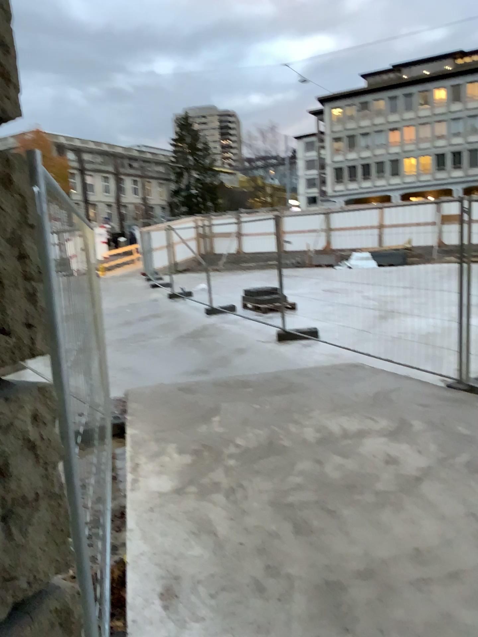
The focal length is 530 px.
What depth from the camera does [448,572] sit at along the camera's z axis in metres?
2.23

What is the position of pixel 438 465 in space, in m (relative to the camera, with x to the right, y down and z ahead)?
(1.27, 0.97, 3.34)

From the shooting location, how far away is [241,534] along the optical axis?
8.61 feet

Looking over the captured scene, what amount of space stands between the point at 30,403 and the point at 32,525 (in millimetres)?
281

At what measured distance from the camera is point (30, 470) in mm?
1148

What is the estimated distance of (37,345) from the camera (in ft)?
3.76

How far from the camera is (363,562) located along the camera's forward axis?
235 centimetres

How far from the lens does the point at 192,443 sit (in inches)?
160

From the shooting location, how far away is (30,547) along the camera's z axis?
45.7 inches

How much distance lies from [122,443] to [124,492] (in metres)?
1.00

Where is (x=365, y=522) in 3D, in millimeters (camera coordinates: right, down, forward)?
(652, 1076, 2691)

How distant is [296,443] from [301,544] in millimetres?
1401

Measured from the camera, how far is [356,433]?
402 centimetres

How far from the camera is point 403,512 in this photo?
2771mm

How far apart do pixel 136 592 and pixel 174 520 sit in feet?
2.01

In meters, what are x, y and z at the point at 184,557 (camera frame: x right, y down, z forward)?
(-0.25, 1.15, 2.46)

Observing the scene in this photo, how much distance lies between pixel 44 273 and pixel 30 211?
0.59 feet
